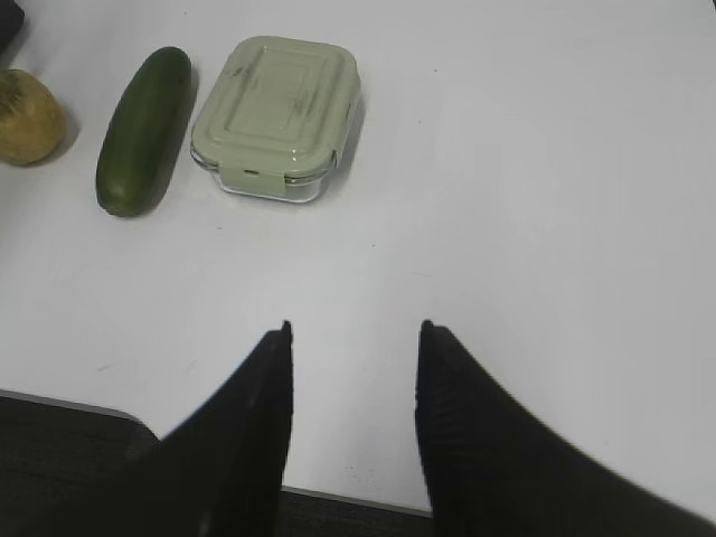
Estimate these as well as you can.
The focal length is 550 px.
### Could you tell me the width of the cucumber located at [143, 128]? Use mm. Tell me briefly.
58 mm or so.

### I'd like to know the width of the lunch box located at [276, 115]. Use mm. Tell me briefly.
About 110 mm, judging by the image.

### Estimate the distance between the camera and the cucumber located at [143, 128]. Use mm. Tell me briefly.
The cucumber located at [143, 128] sits about 413 mm away.

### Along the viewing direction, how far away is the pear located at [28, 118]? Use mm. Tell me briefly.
403 mm from the camera.

